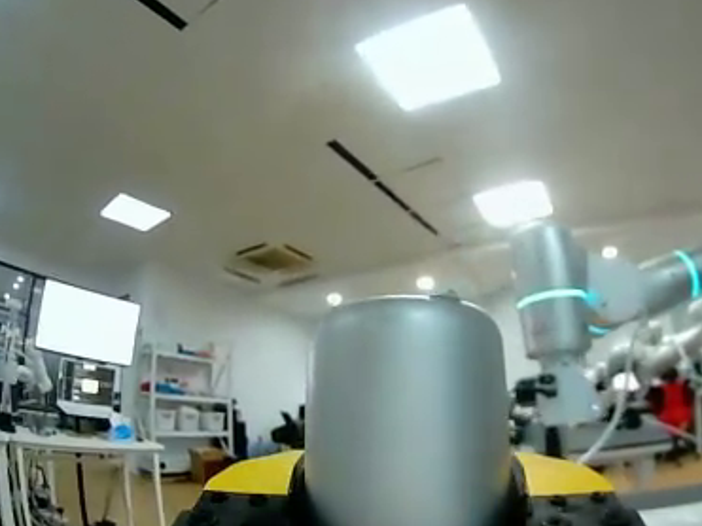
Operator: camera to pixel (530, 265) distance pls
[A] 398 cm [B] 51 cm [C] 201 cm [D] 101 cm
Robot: [B] 51 cm
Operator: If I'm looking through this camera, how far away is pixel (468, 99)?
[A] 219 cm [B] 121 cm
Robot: [A] 219 cm
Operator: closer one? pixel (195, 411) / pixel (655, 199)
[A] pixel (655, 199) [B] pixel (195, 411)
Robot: [A] pixel (655, 199)
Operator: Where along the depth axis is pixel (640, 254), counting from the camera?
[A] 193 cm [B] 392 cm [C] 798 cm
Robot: [B] 392 cm
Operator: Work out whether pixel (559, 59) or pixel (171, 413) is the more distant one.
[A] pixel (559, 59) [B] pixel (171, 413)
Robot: [B] pixel (171, 413)
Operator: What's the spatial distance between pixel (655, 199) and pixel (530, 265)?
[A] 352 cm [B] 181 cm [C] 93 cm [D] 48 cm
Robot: [A] 352 cm
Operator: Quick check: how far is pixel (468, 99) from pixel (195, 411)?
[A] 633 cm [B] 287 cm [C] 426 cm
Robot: [C] 426 cm
